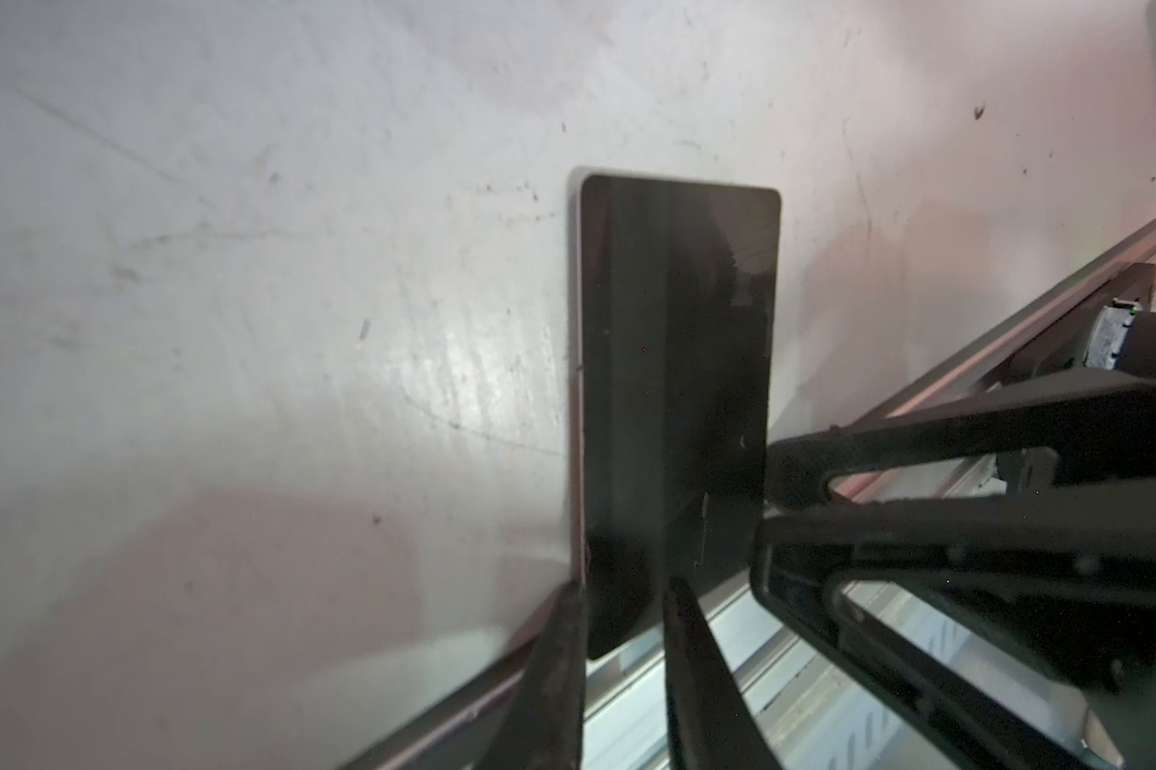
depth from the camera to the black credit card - 0.098 metres
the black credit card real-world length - 0.087 metres
